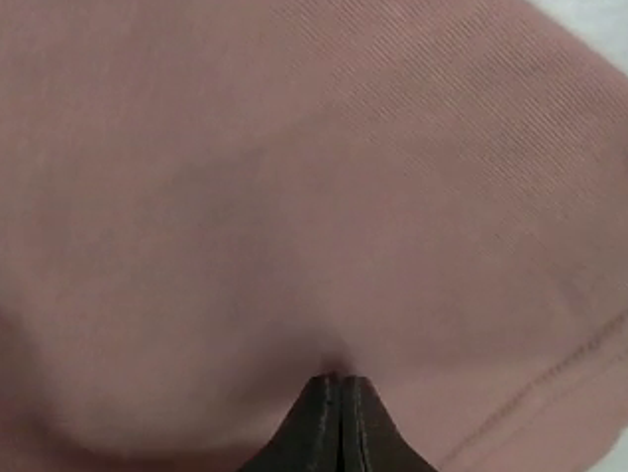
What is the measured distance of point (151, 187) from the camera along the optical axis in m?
0.134

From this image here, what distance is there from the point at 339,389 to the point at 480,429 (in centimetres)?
4.0

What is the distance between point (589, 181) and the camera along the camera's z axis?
137mm

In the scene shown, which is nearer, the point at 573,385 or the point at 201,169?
the point at 201,169

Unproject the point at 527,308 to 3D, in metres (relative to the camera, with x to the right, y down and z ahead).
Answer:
(0.041, 0.014, 0.147)

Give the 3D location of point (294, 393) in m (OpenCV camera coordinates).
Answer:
(-0.004, 0.032, 0.155)

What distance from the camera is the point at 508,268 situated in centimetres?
14.3

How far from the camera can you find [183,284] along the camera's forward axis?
0.464 ft

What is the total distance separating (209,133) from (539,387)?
0.274ft

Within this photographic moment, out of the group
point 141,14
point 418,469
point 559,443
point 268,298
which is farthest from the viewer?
point 559,443

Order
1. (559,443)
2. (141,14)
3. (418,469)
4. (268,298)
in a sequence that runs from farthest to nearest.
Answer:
(559,443), (268,298), (141,14), (418,469)

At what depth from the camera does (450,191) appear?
0.138 metres

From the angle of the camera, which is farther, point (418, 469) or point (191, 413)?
point (191, 413)

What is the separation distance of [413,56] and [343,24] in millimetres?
12

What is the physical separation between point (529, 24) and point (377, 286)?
5.2cm

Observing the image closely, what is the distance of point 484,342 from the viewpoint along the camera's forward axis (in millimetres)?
149

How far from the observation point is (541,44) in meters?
0.129

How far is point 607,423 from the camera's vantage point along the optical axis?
0.543 ft

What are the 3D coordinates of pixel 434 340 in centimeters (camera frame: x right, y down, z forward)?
(2.3, 2.0, 14.9)

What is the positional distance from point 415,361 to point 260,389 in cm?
3.1

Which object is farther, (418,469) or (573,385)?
(573,385)

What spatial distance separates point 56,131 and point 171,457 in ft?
0.229

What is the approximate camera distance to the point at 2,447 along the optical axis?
0.154m
